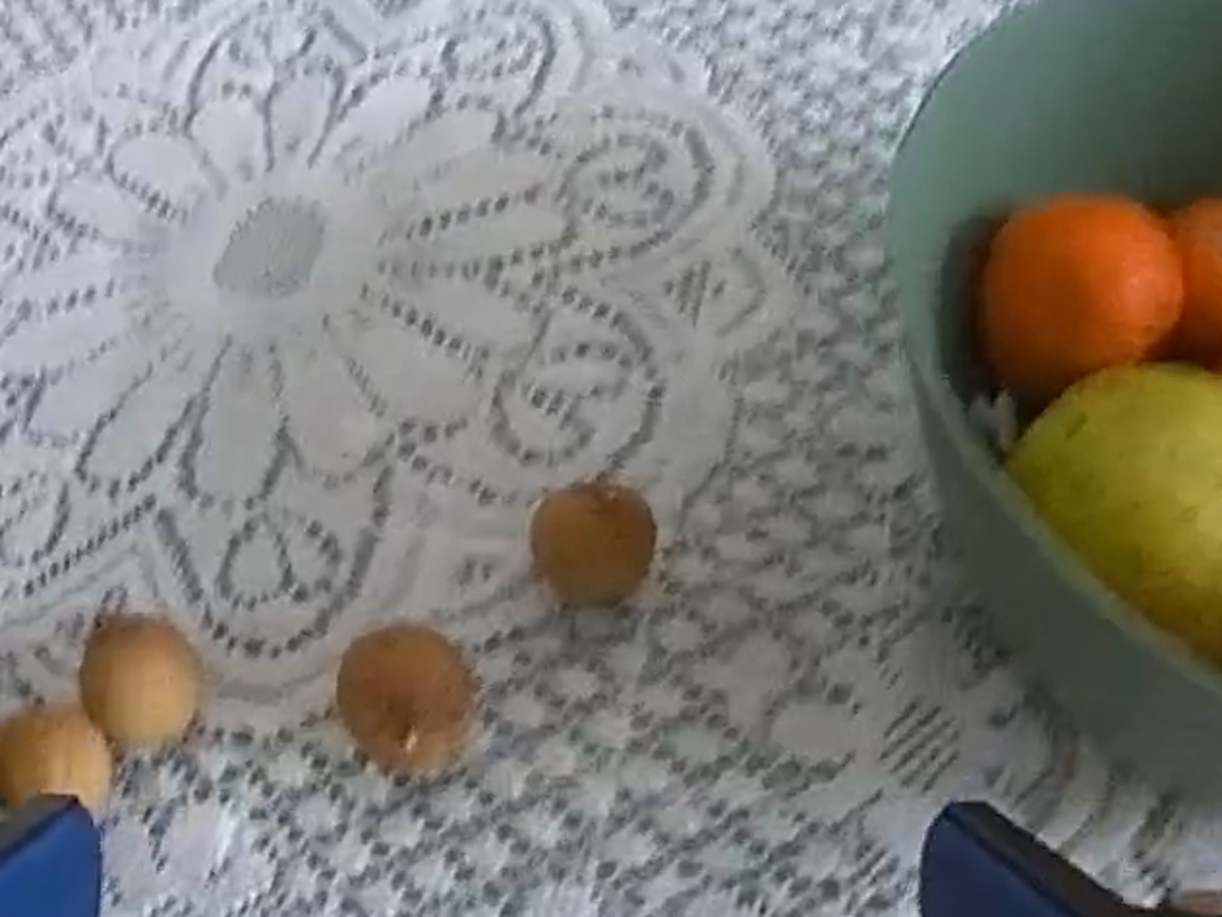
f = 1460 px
| the small round brown fruit at (401, 693) camera depth | 28 cm |
| the small round brown fruit at (401, 693) real width | 3 cm |
